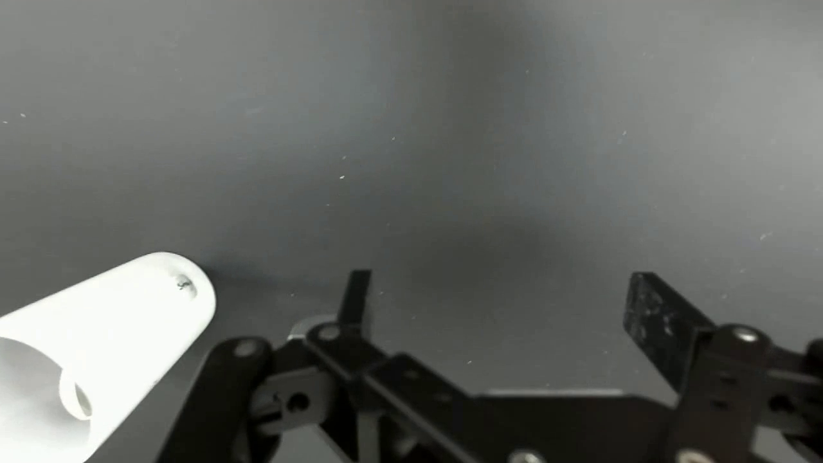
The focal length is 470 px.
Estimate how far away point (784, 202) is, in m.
0.286
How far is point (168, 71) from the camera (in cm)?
30.3
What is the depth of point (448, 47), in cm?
28.0
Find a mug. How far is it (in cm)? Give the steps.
Pixel: (128, 328)
Edge pixels: (69, 287), (125, 418)
Span in pixels = √((125 - 69)² + (418 - 287)²) = 142 px
Actual span ≈ 8.1 cm
Distance from the camera = focal length × actual span / span in pixels = 470 × 8.1 / 142 = 26.8 cm
